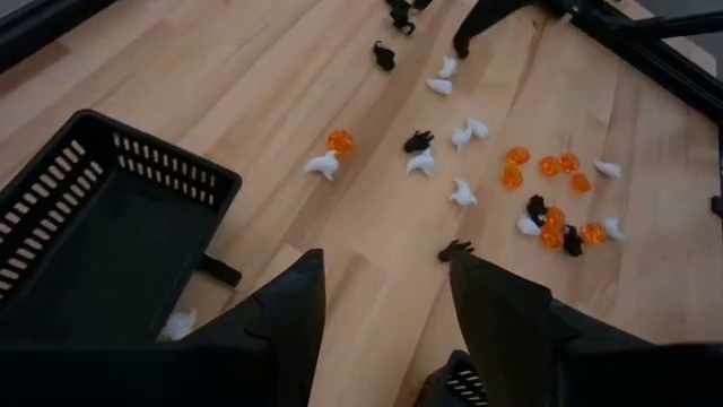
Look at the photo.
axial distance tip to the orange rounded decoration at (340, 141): 25 cm
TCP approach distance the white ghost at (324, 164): 22 cm
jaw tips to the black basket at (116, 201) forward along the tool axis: 16 cm
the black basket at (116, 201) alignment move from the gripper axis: left by 19 cm, down by 3 cm
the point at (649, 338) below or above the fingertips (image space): below
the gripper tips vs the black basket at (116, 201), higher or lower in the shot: lower
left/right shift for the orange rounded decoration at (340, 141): left by 3 cm
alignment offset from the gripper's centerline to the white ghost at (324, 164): left by 5 cm, down by 2 cm
